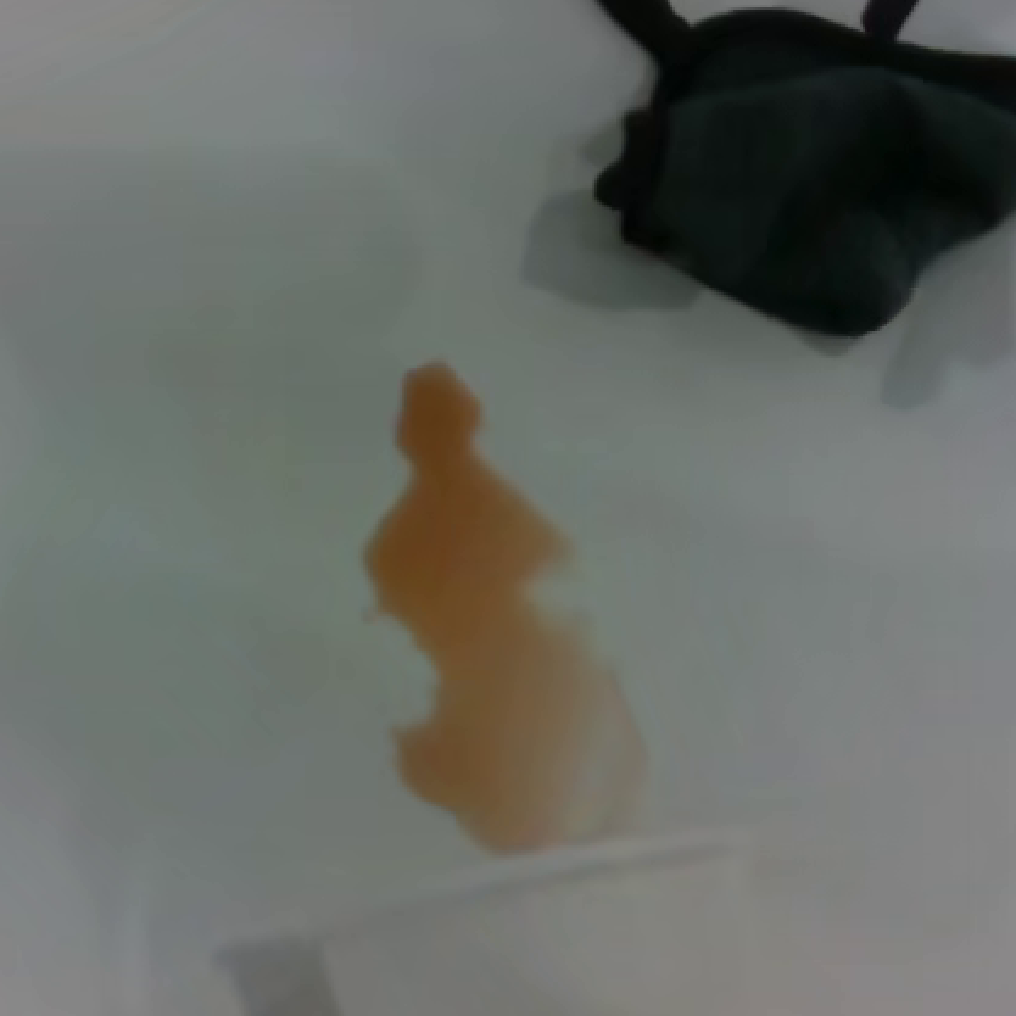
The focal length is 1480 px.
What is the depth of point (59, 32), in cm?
36.6
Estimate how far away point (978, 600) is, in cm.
32.1
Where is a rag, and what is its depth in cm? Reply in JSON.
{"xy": [832, 186], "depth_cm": 34.2}
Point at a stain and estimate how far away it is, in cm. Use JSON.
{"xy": [486, 624], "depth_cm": 30.5}
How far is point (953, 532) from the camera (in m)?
0.33
